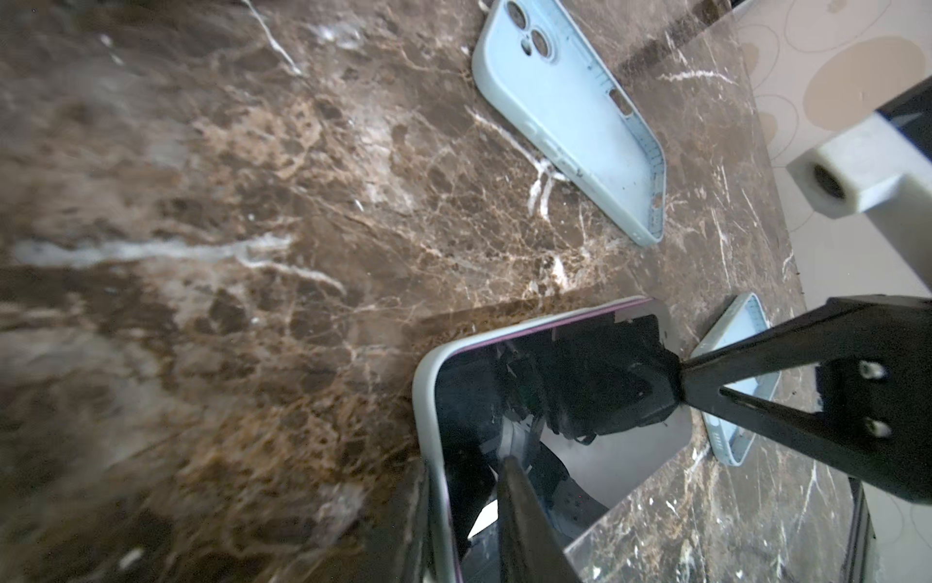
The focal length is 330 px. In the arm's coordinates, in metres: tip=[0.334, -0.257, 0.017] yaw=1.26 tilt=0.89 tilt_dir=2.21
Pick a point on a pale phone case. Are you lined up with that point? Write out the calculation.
Pale phone case: at (425, 403)
Going straight down, the gripper lands at: (458, 479)
Offset right in the image ≈ -0.012 m
Offset up in the image ≈ 0.020 m
Image right, in the arm's axes = (cos(yaw), sin(yaw)) = (cos(1.26), sin(1.26)) = (0.306, 0.952)
Image up, in the arm's axes = (-sin(yaw), cos(yaw)) = (-0.952, 0.306)
Move = offset right × image right + offset up × image up = -0.012 × (0.306, 0.952) + 0.020 × (-0.952, 0.306) = (-0.023, -0.005) m
Target = tip + move = (0.334, -0.257) + (-0.023, -0.005) = (0.311, -0.262) m
Length of the move = √((-0.023)² + (-0.005)²) = 0.024 m
Lined up (within 0.02 m)? 0.024 ≥ 0.02, so no
